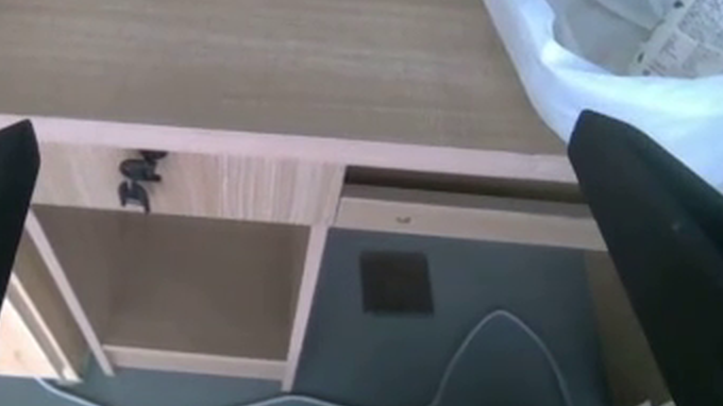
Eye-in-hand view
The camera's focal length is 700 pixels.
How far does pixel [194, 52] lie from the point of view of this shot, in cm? 46.4 centimetres
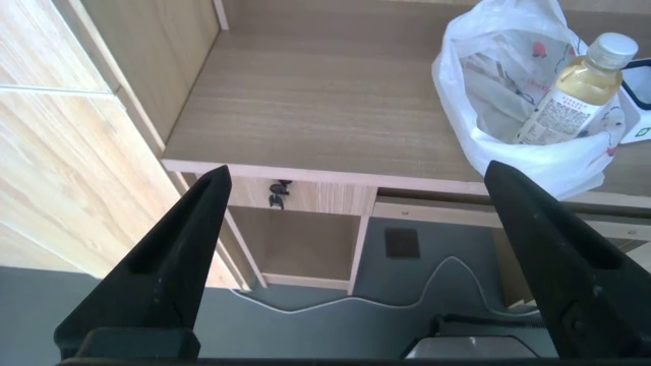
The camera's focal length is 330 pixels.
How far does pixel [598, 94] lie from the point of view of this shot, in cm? 34.9 centimetres
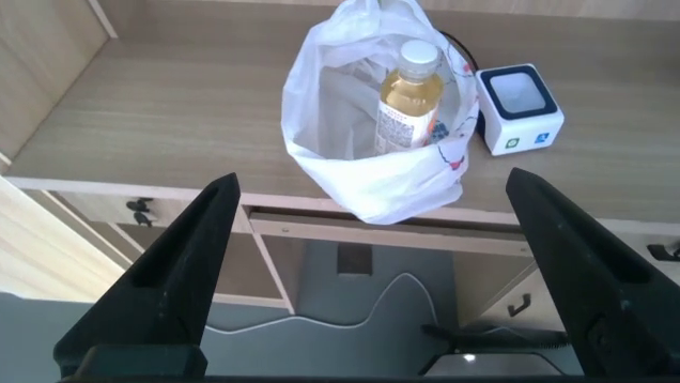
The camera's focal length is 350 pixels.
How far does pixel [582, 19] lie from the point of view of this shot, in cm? 67.0 centimetres
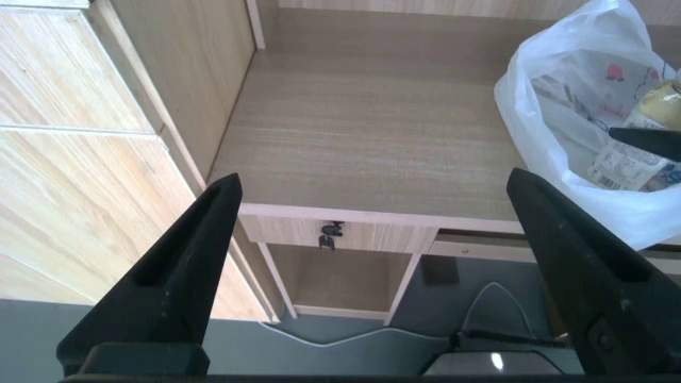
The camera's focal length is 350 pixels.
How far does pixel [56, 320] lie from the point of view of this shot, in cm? 102.8 centimetres
